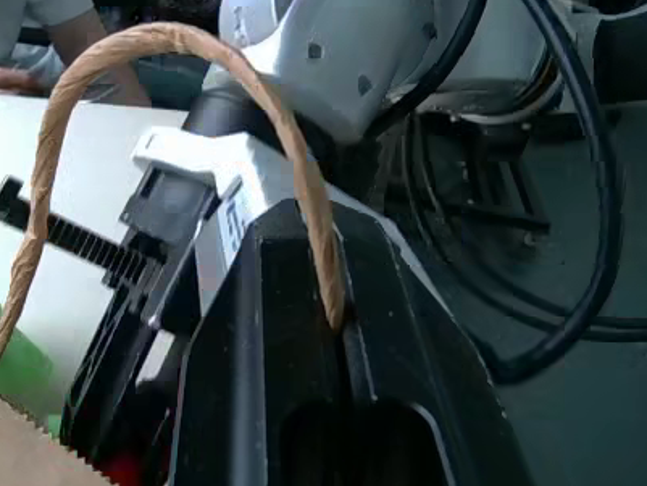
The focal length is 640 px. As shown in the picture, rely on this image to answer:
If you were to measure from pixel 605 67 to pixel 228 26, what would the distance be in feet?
0.656

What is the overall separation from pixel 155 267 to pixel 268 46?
71 millimetres

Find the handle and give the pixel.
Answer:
[152, 37]

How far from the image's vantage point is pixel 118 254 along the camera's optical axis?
171 millimetres

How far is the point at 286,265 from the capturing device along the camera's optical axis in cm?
6.9

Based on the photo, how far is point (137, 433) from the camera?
0.166 meters

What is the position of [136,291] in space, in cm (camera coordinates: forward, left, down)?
(16.7, 4.9, 1.3)

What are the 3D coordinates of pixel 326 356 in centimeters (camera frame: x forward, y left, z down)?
(6.3, 0.0, 1.1)

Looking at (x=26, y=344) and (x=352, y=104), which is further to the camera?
(x=26, y=344)

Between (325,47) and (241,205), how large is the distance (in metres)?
0.076

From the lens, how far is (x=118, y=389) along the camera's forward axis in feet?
0.537

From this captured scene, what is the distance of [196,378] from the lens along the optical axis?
6.2 centimetres

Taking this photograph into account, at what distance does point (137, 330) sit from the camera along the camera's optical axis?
0.544 ft

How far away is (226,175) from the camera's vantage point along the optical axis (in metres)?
0.145

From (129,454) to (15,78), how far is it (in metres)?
0.614

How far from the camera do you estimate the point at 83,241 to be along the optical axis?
168 mm
